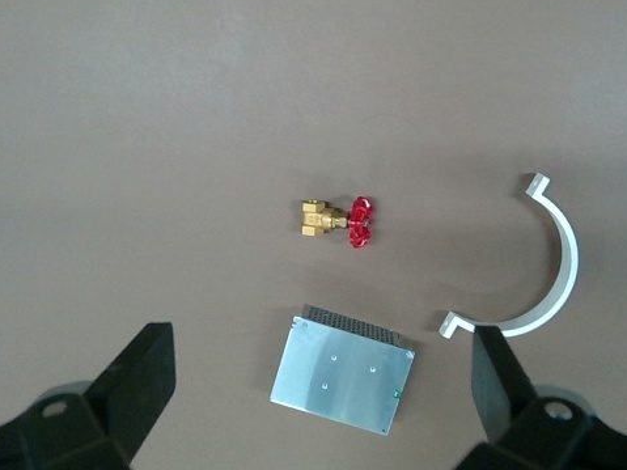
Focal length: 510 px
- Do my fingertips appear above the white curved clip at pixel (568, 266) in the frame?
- No
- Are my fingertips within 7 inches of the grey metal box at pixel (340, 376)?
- No
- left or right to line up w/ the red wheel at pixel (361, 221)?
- Right
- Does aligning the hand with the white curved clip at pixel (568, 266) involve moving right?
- Yes
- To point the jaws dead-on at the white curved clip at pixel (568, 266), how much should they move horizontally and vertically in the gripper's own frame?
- Right by 23.1 centimeters, down by 7.8 centimeters
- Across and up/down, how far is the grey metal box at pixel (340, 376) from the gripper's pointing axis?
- Left by 0.5 centimeters, down by 19.1 centimeters
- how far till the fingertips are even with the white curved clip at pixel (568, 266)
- 35.5 centimeters
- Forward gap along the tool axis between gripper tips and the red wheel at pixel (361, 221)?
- 33.9 centimeters
